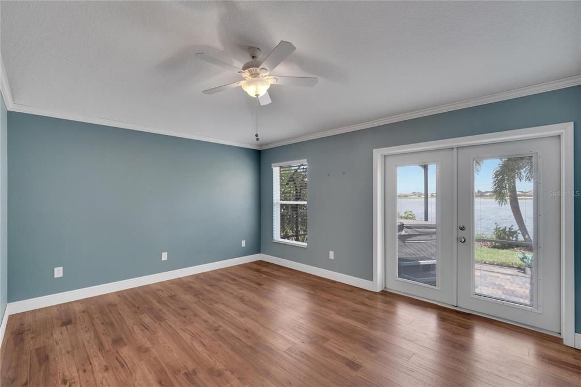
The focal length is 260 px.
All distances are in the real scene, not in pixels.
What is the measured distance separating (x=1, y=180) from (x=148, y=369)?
7.59ft

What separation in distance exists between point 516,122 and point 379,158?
1517 mm

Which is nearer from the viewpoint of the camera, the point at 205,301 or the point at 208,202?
the point at 205,301

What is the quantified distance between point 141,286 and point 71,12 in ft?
12.0

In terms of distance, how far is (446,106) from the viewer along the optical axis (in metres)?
3.08

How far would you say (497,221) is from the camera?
2.84 m

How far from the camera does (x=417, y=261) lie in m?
3.49

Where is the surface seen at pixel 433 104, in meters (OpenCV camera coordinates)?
(1.68, -1.05, 3.06)

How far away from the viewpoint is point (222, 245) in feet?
16.5

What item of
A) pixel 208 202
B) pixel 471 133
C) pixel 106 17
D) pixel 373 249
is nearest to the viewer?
pixel 106 17

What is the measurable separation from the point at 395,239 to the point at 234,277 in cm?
266

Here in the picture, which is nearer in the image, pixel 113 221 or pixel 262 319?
pixel 262 319

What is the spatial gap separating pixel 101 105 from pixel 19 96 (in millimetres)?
738

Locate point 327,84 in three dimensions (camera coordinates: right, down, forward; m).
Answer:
(0.36, -1.06, 2.53)

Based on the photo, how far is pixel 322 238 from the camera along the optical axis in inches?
176

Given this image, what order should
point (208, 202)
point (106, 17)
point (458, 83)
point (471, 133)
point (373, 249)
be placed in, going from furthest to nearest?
1. point (208, 202)
2. point (373, 249)
3. point (471, 133)
4. point (458, 83)
5. point (106, 17)

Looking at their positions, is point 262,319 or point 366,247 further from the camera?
point 366,247

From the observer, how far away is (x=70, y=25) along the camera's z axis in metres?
1.64

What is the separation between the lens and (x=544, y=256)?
2574mm

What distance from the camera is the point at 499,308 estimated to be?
2.84m

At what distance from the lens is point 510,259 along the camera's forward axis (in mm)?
2762

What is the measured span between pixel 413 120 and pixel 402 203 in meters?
1.13

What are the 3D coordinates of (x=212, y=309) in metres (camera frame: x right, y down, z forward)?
(-0.96, 1.42, 3.19)
